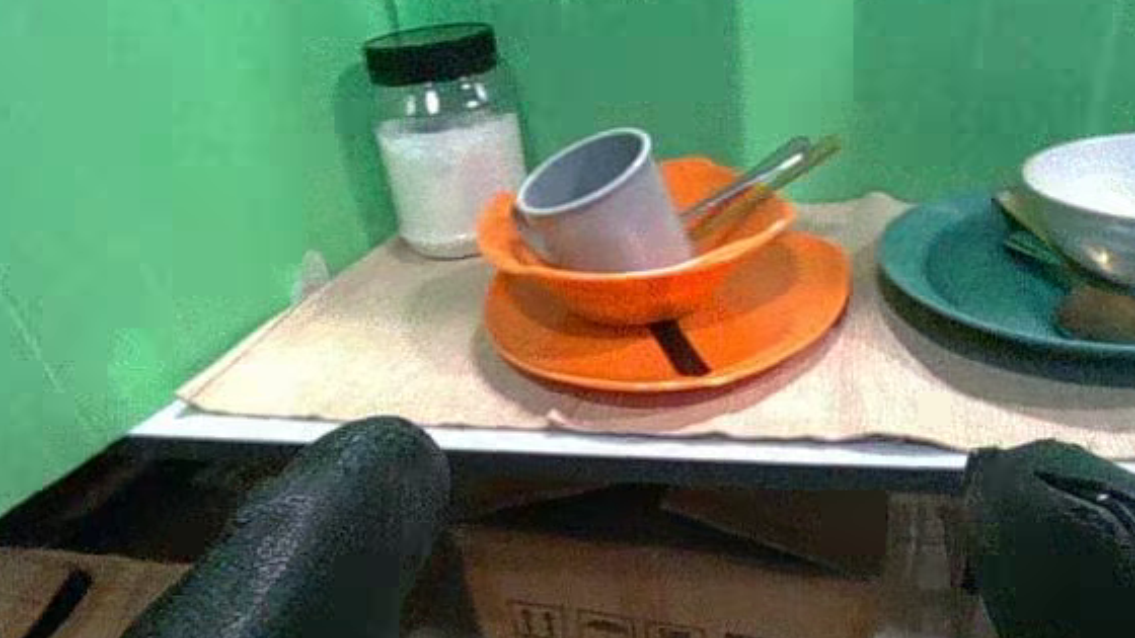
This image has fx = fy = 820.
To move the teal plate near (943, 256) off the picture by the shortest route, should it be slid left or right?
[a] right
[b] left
a

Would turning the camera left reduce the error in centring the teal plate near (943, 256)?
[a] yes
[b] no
b

